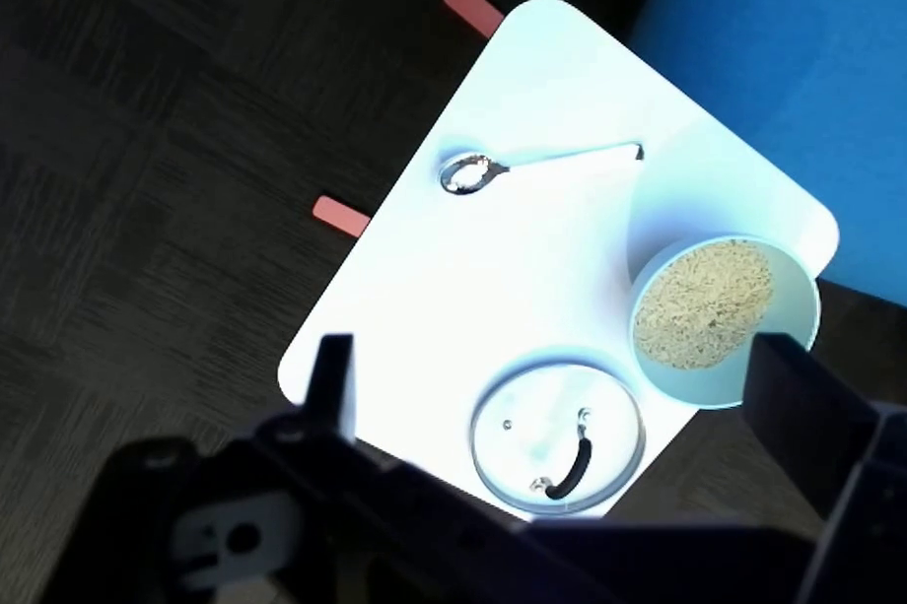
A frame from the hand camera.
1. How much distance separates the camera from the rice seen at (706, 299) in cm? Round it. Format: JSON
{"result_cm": 63}
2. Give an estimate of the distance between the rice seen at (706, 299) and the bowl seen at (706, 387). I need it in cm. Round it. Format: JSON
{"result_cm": 8}
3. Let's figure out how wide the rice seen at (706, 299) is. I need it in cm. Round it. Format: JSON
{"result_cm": 13}
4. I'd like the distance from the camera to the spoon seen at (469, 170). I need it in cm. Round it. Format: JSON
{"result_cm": 59}
